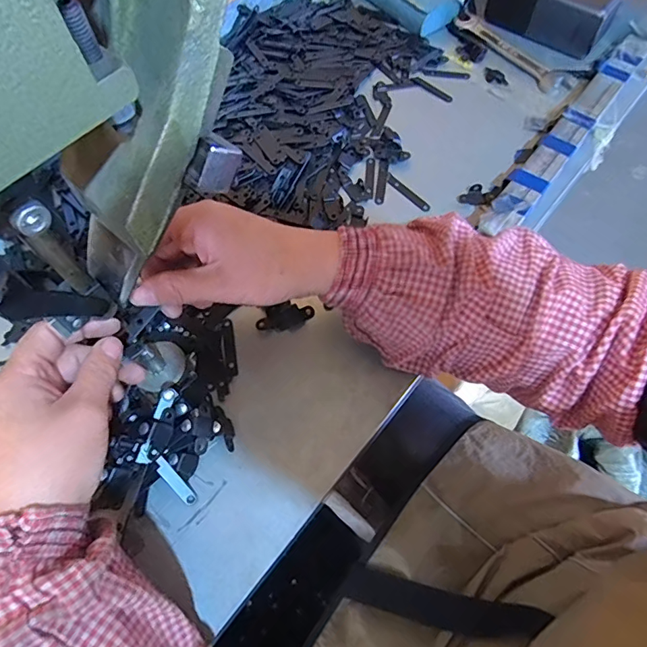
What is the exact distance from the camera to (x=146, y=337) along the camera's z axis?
36.5 centimetres

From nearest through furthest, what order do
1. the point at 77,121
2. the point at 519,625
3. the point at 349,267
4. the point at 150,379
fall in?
the point at 77,121, the point at 349,267, the point at 150,379, the point at 519,625

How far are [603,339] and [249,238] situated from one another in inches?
9.38

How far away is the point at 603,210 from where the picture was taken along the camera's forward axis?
5.104ft

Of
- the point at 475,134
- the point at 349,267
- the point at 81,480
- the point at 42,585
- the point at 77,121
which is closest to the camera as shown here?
the point at 77,121

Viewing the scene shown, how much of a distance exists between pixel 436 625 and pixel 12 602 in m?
0.36

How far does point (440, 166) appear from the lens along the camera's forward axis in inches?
17.45

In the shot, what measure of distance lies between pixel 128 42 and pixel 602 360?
31.8 cm

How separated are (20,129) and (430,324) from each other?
0.23 m

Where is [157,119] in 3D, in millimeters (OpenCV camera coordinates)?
(-63, -78, 177)

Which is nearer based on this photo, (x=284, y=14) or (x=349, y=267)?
(x=349, y=267)

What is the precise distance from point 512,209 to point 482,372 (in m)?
0.16

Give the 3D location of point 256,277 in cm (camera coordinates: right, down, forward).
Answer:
(-4.0, -2.8, 28.4)

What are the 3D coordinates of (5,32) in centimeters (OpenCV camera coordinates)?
(-8.1, -7.5, 11.9)

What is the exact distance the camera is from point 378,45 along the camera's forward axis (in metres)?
0.53

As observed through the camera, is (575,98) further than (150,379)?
Yes

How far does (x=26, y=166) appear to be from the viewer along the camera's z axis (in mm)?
145

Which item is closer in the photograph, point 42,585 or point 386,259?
point 42,585

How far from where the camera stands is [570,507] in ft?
1.59

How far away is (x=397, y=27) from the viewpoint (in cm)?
55.1

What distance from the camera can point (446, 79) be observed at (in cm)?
50.3

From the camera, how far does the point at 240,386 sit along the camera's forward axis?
1.177 ft

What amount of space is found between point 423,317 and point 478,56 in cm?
38.7
